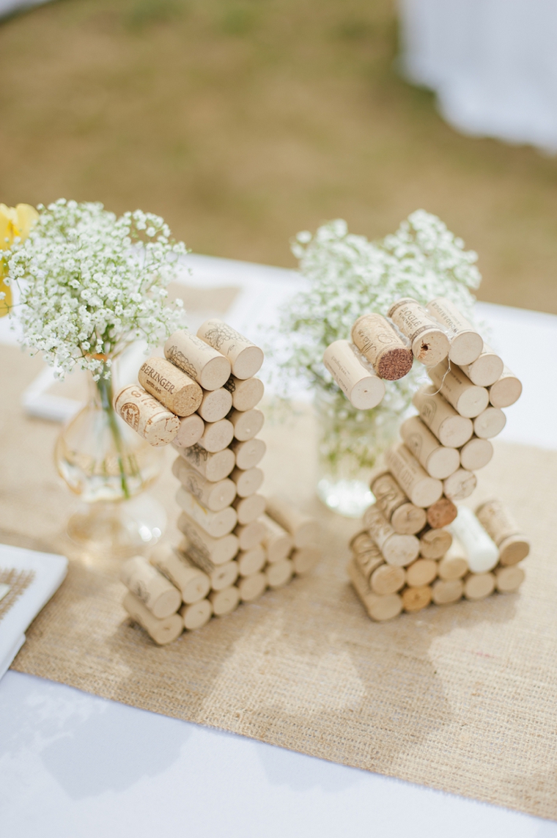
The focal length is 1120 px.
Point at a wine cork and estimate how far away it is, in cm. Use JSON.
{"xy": [475, 541], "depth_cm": 86.0}
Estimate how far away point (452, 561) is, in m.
0.849
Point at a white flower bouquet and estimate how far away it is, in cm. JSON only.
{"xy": [353, 295], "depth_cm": 83.6}
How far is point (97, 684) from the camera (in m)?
0.798
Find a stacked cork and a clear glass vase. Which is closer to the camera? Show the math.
Stacked cork: at (210, 485), depth ≈ 79.6 cm
Clear glass vase: at (110, 476), depth ≈ 87.7 cm
Comparison: 79.6 < 87.7
Closer: stacked cork
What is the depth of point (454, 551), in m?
0.856
